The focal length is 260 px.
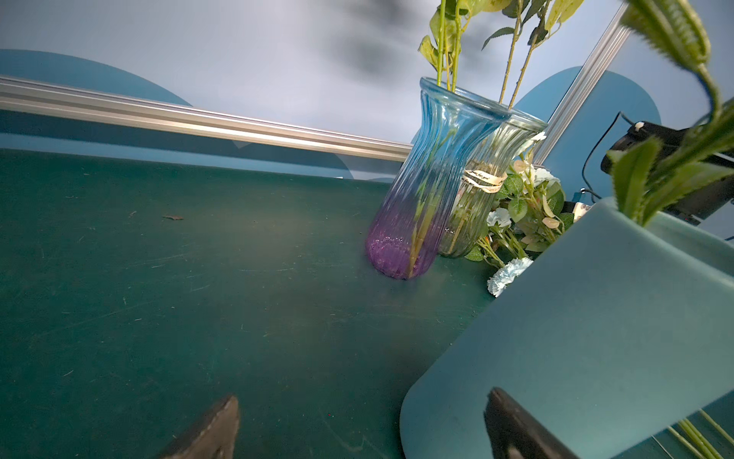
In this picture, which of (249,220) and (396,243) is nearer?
(396,243)

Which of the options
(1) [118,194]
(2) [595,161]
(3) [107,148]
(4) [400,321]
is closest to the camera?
(4) [400,321]

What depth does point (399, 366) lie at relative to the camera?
26.4cm

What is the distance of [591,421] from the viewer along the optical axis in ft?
0.34

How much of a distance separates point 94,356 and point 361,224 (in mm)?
329

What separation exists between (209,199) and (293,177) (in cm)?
15.4

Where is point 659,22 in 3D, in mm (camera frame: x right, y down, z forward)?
(93, -66, 81)

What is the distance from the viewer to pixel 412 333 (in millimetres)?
297

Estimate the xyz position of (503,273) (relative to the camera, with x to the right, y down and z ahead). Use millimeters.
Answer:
(211, 39, 383)

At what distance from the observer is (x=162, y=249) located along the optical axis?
28.9 cm

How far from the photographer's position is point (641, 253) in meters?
0.09

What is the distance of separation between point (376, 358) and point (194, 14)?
48.0 cm

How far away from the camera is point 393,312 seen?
31.1cm

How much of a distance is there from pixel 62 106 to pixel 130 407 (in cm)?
37.5

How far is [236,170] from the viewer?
44.6cm

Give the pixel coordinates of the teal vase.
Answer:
(575, 337)

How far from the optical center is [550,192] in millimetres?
450

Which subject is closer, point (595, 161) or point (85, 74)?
point (85, 74)
